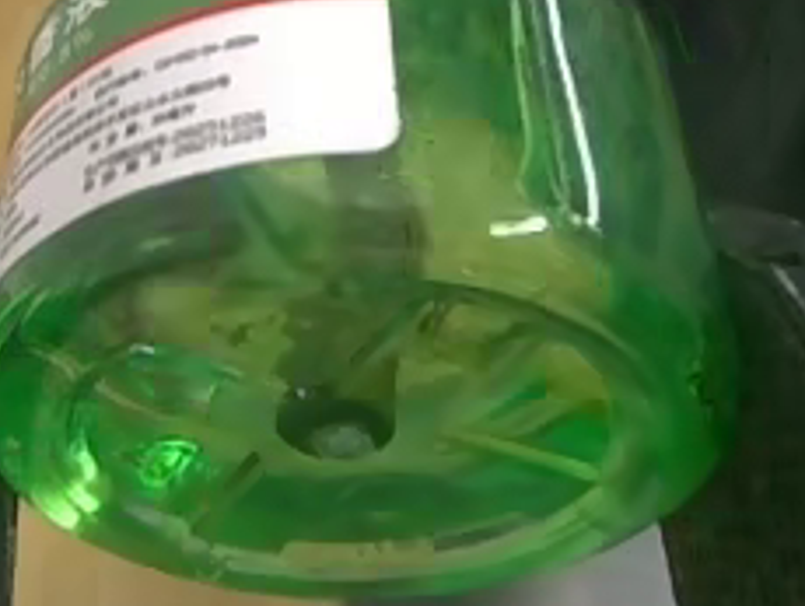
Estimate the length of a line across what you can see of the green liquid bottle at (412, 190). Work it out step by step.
Real size ~ 3.8 cm
Endpoints: (5, 190), (691, 190)
Apparent size = 691 - 5 = 686 px
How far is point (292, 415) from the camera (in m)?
0.077
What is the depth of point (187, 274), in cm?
6.8
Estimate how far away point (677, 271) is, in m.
0.072
